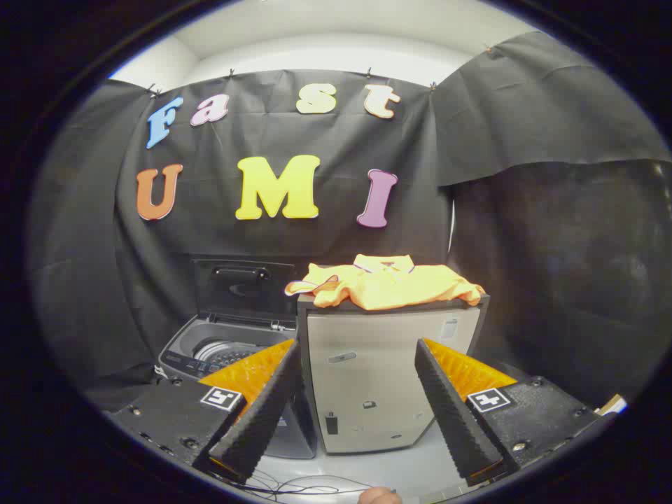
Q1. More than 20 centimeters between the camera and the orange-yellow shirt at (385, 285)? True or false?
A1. True

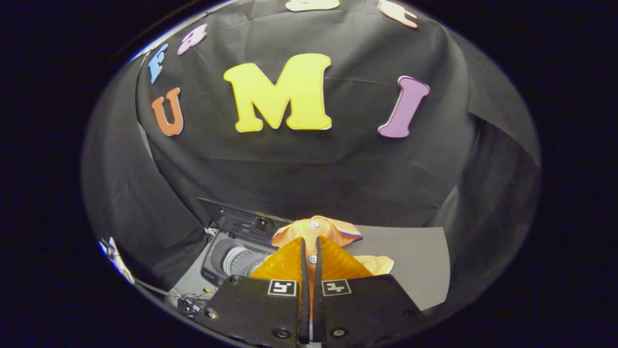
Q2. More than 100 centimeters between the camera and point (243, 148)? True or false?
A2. False

